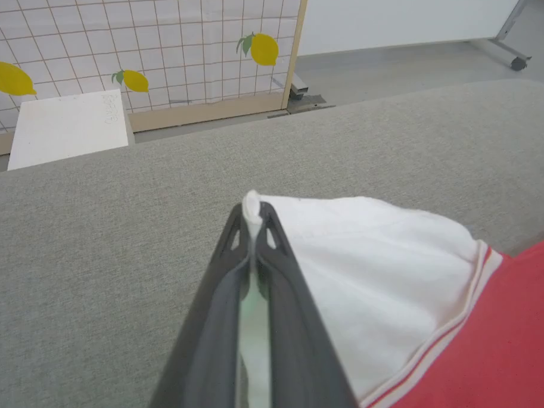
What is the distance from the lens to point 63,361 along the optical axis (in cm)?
14.9

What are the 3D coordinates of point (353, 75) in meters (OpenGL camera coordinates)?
(0.311, 0.494, -1.115)

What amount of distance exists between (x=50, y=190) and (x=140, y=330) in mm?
147

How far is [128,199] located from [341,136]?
0.22 metres

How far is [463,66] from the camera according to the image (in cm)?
127.6

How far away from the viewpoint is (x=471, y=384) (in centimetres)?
17.0

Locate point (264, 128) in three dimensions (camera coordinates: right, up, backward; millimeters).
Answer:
(-9, 82, -311)

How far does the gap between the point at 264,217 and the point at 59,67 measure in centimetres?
71.2

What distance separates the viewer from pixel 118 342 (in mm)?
160

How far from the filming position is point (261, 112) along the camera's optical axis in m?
0.90

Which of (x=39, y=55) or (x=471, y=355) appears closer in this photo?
(x=471, y=355)

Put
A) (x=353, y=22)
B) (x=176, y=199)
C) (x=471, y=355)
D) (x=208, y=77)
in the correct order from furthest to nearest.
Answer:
1. (x=353, y=22)
2. (x=208, y=77)
3. (x=176, y=199)
4. (x=471, y=355)

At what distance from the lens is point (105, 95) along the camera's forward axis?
2.076 ft

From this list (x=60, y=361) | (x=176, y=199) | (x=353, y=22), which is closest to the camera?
(x=60, y=361)

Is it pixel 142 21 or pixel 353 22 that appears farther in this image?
pixel 353 22

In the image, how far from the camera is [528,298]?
209 millimetres

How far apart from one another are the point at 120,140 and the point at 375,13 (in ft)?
3.13

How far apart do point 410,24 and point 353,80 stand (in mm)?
303

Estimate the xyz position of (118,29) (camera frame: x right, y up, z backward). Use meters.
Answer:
(-0.319, 0.366, -0.554)

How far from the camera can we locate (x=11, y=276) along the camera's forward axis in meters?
0.17

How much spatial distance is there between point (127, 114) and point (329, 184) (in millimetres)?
631

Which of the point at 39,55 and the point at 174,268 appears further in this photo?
the point at 39,55

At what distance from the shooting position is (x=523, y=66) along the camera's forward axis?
4.368ft
